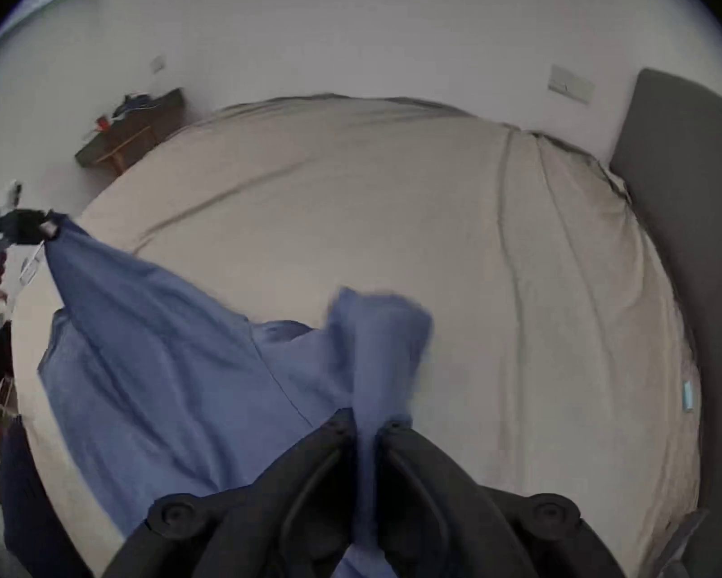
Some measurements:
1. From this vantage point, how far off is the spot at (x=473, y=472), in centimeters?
17.6 cm
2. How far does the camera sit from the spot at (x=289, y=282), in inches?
12.2 in
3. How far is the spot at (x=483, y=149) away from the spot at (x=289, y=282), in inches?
23.6 in
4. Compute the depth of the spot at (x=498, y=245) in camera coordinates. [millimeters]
339 mm
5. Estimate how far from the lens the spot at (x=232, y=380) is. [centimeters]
21.7 cm
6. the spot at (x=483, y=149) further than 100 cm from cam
No
